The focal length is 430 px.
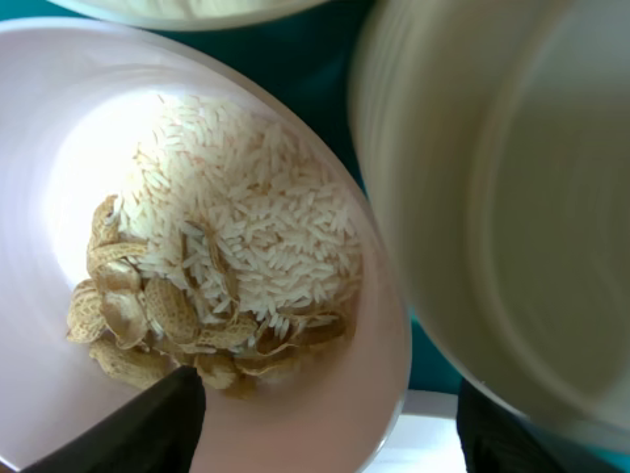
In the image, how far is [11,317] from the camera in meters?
0.12

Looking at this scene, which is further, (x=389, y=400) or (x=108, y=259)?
(x=108, y=259)

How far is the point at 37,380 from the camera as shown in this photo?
12.0 centimetres

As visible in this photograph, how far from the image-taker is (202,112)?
11.1 cm

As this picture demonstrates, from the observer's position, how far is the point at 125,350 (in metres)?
0.13

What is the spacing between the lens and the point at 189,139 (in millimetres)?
114

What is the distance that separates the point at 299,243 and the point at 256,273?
0.048ft

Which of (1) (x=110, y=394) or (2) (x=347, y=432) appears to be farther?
(1) (x=110, y=394)

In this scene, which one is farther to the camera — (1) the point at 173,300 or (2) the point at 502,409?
(1) the point at 173,300

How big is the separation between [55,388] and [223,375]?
0.05m

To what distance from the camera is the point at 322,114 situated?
114 millimetres

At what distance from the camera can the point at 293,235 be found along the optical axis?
4.50 inches

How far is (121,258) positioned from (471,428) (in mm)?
100

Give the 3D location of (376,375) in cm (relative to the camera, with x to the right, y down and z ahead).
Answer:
(1.5, 3.4, 10.4)

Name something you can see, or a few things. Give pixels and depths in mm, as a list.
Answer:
- bowl (1, 197): 108 mm

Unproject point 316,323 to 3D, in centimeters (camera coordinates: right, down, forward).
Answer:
(0.1, 2.5, 12.1)

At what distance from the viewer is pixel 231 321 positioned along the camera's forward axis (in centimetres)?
12.0
